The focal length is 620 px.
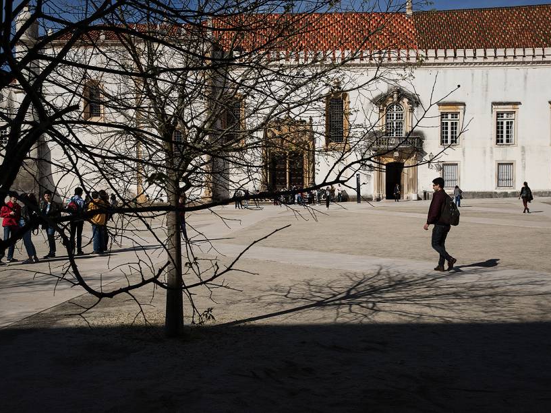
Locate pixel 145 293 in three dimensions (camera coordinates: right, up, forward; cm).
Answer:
(-214, -143, 1012)

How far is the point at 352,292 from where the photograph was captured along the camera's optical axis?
9.99m

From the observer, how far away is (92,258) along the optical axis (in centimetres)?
1445

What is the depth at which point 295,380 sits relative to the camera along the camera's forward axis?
5907 mm

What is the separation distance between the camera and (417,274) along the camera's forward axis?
11603 millimetres

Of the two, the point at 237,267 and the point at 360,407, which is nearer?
the point at 360,407

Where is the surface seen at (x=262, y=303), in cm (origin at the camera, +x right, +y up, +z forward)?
(-19, -147, 938)

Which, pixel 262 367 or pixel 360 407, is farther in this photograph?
pixel 262 367

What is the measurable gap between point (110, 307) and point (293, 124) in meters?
4.21

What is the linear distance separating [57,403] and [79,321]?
9.92ft

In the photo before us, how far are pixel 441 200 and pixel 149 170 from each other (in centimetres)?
742

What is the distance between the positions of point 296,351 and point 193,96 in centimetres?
299

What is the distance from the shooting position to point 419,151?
5107mm

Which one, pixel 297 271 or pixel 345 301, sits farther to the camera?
pixel 297 271

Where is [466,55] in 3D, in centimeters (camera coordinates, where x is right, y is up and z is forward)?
(1392, 1102, 4538)

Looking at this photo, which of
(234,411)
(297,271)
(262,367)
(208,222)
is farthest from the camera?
(208,222)

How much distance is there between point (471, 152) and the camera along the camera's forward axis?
152 ft

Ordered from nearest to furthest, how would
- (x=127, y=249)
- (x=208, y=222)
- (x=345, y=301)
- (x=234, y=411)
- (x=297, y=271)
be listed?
(x=234, y=411) → (x=345, y=301) → (x=297, y=271) → (x=127, y=249) → (x=208, y=222)

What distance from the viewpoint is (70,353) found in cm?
671

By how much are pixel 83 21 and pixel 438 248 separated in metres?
9.55

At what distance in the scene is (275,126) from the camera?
6.82m

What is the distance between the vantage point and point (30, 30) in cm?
2902

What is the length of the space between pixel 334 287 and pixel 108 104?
22.3ft
